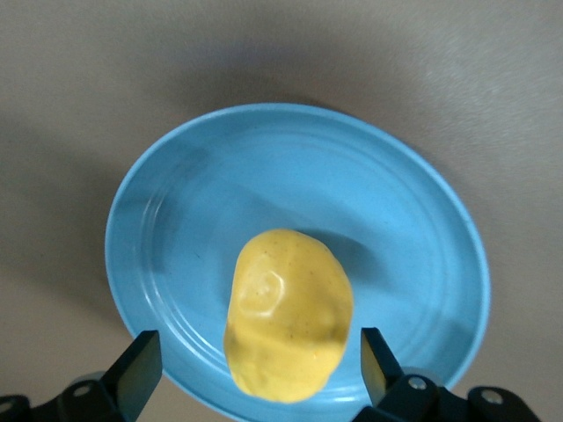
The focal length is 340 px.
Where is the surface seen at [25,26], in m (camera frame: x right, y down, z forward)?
(-0.134, -0.097, 0.176)

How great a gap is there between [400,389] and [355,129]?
0.328 feet

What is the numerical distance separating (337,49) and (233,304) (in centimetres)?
12.3

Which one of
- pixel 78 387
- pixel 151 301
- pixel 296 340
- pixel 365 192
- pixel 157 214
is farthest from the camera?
pixel 151 301

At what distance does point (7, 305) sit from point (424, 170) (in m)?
0.311

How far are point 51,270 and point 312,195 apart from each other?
0.643 ft

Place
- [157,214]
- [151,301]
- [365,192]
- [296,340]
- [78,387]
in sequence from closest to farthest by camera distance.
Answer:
1. [78,387]
2. [296,340]
3. [365,192]
4. [157,214]
5. [151,301]

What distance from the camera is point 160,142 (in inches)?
6.25

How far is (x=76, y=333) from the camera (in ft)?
0.839

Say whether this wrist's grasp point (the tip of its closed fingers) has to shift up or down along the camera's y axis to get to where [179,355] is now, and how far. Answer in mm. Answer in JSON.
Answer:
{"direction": "down", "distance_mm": 32}

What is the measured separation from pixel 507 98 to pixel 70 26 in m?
0.210

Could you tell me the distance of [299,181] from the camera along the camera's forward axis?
0.169 metres

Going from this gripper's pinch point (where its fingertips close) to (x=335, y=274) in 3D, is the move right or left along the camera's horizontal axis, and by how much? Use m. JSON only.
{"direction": "right", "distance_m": 0.034}

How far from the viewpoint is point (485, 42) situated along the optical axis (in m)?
0.137

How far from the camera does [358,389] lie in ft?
0.657

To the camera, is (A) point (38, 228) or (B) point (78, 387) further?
(A) point (38, 228)

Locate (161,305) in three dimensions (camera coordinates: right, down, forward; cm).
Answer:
(-7.5, 5.7, 20.8)

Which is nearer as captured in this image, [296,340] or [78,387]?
[78,387]

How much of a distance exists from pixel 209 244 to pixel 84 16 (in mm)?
132

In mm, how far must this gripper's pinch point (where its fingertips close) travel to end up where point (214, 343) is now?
65

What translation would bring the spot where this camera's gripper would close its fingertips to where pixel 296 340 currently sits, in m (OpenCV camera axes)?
(0.016, -0.005, -0.020)

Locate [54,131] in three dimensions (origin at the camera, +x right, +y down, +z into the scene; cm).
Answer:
(-13.3, -4.7, 19.5)

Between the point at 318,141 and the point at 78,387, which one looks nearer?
the point at 78,387

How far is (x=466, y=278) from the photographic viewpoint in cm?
15.9

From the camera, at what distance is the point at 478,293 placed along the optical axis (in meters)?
0.155

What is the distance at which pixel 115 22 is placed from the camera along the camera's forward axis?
16.6 centimetres

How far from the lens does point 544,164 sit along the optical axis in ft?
0.488
